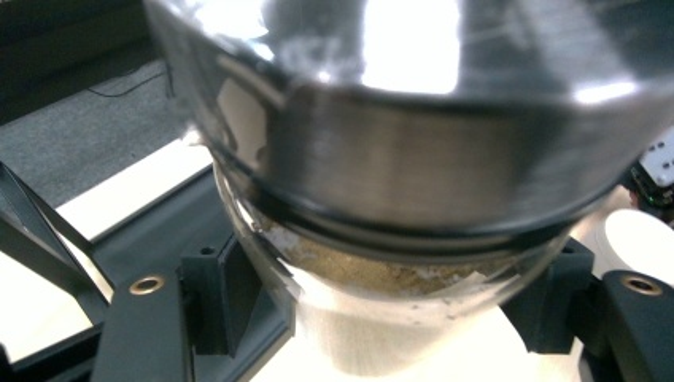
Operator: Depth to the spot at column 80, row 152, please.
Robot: Roughly 1.231 meters.
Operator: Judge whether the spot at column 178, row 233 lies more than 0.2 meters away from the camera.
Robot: Yes.
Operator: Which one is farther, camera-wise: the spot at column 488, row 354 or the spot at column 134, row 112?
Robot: The spot at column 134, row 112.
